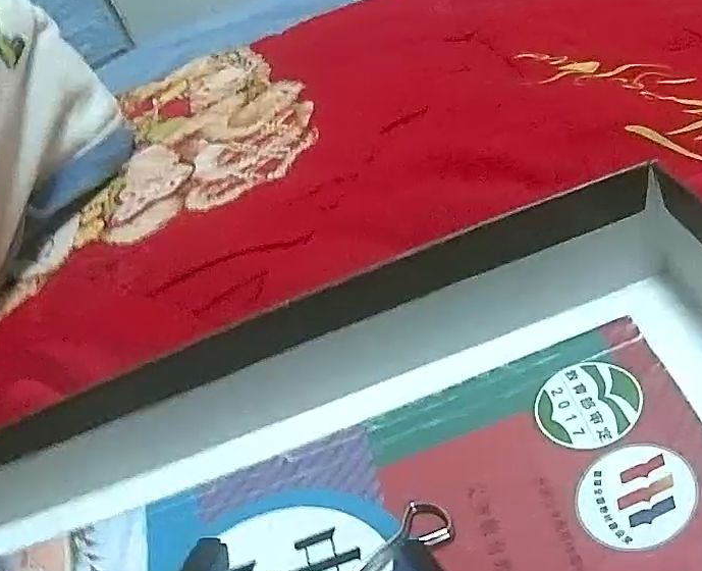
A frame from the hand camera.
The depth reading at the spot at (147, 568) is 0.21 m.
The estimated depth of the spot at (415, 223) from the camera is 0.31 m.
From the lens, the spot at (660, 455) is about 0.18 m away.
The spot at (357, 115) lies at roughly 0.43 m from the camera.
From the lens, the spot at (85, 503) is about 0.24 m away.
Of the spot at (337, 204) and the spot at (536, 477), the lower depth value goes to the spot at (536, 477).
